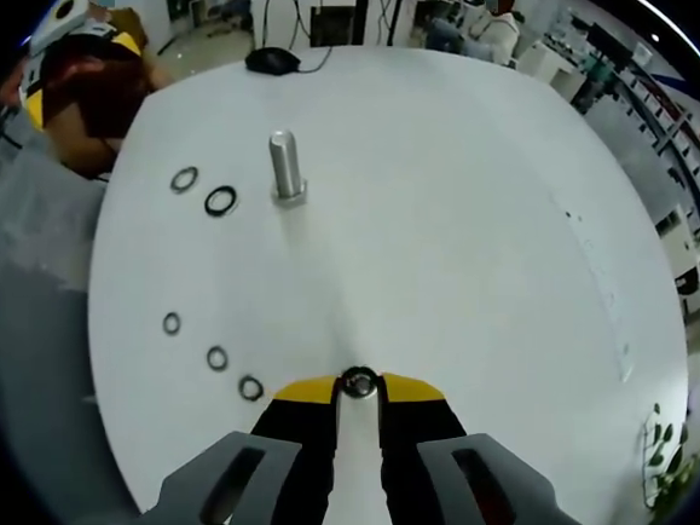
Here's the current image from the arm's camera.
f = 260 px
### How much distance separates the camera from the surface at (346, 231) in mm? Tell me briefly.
The surface at (346, 231) sits about 211 millimeters away.

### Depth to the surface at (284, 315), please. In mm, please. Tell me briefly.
Maybe 180 millimeters.

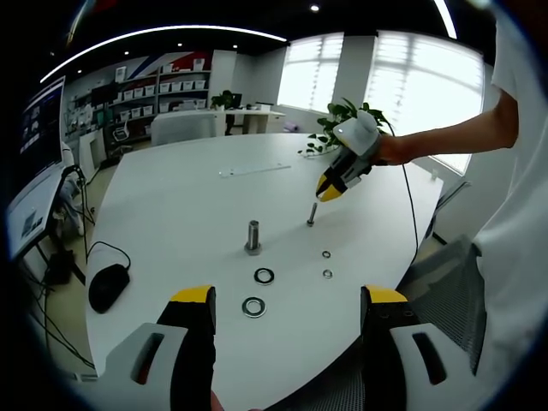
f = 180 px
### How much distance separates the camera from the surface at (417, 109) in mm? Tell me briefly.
The surface at (417, 109) sits about 1743 millimeters away.

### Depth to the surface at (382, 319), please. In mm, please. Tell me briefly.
Maybe 68 millimeters.

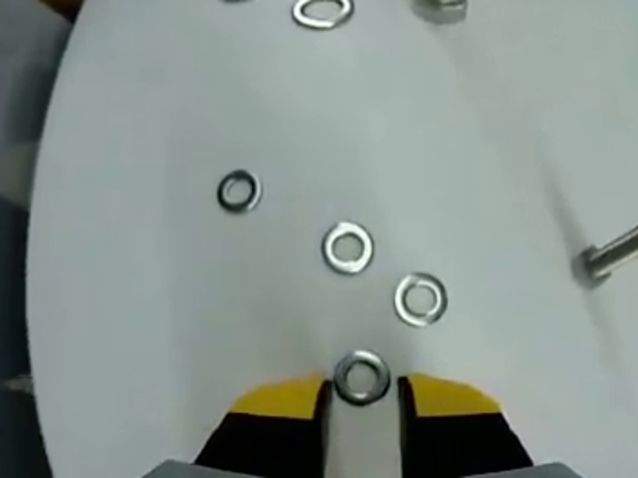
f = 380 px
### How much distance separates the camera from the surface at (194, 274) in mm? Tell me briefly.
The surface at (194, 274) sits about 147 millimeters away.

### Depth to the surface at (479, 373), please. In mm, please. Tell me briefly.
Maybe 122 millimeters.

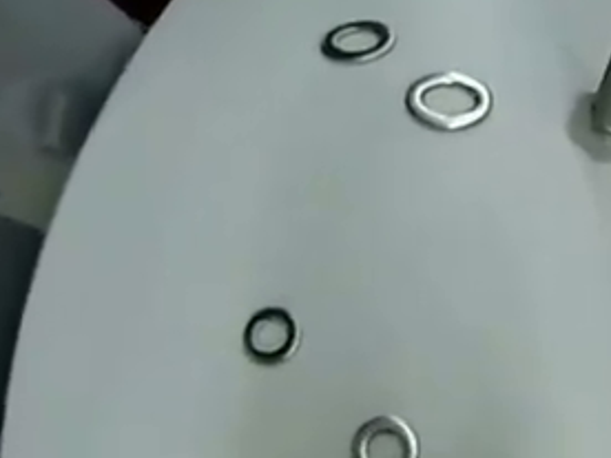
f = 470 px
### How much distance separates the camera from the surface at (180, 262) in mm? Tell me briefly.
The surface at (180, 262) sits about 174 millimeters away.

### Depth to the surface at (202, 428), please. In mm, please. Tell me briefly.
Maybe 137 millimeters.

